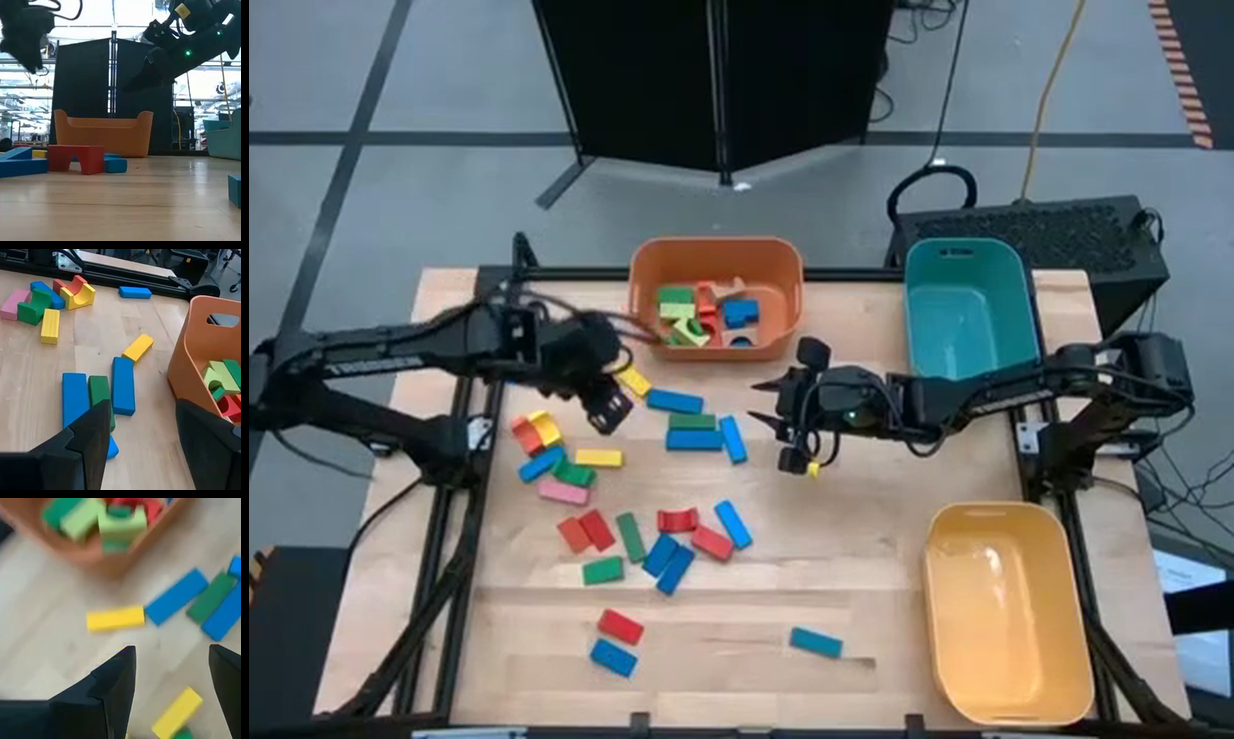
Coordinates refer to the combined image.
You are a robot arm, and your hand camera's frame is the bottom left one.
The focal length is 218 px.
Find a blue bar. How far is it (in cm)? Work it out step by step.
Pixel: (176, 596)
Edges: (149, 618), (203, 574)
Size in pixels = sqrt((203 - 149)^2 + (618 - 574)^2) = 70 px
True size: about 9.5 cm
Depth = focal length * true size / size in pixels = 218 * 9.5 / 70 = 29.6 cm
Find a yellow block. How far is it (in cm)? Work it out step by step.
Pixel: (115, 619)
Edges: (86, 623), (145, 615)
Size in pixels = sqrt((145 - 86)^2 + (623 - 615)^2) = 60 px
True size: about 7.7 cm
Depth = focal length * true size / size in pixels = 218 * 7.7 / 60 = 28.0 cm
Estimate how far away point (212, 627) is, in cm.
28.5
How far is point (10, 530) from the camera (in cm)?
31.0
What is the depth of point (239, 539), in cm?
31.3
